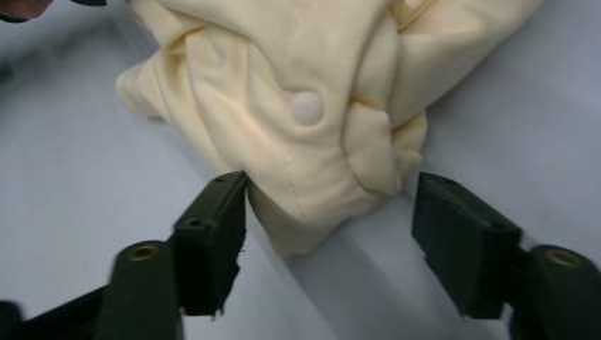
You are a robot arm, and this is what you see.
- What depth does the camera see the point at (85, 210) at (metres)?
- About 0.159 m
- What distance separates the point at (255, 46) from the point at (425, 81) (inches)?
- About 2.1 in
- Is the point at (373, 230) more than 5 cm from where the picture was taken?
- Yes
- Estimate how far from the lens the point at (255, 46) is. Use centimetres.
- About 9.2 cm
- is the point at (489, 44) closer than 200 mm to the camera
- Yes
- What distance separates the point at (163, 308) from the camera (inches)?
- About 1.9 in
